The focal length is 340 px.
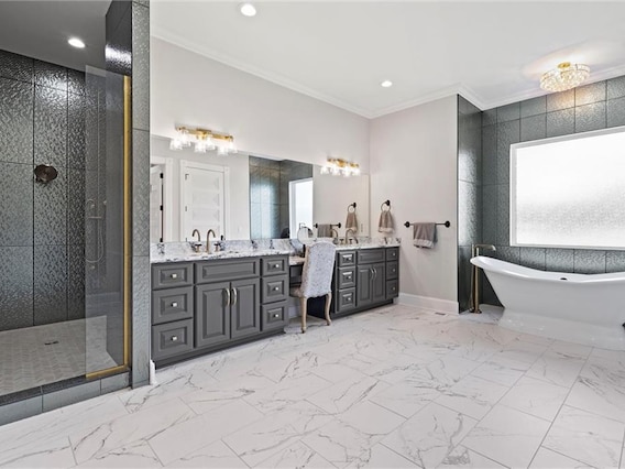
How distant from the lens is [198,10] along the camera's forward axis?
106 inches

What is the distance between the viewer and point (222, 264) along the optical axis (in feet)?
9.32

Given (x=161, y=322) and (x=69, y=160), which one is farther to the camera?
(x=69, y=160)

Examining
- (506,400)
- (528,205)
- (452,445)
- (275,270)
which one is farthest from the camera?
(528,205)

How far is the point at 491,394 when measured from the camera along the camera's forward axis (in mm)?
2155

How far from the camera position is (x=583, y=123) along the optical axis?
387 cm

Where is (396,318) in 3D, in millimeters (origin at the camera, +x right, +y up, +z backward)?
(978, -976, -3983)

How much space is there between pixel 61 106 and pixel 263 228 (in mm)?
2408

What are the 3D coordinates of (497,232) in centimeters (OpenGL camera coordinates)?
(246, 2, -454)

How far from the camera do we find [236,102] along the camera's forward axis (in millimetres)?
3574

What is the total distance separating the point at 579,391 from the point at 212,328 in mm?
2590

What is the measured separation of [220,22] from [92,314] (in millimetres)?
2549

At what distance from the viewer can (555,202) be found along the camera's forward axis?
416 cm

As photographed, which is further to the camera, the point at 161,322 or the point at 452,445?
the point at 161,322

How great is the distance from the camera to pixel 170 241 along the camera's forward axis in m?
3.08

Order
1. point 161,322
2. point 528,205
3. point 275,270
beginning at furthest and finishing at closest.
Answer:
point 528,205, point 275,270, point 161,322

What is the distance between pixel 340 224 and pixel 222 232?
186 cm

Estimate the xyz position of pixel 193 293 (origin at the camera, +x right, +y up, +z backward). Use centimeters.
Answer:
(-92, -46, -268)

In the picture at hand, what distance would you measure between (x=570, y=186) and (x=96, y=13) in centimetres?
509

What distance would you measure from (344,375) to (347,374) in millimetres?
23

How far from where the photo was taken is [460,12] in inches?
106

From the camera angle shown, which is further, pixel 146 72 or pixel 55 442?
pixel 146 72

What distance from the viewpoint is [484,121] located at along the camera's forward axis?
185 inches
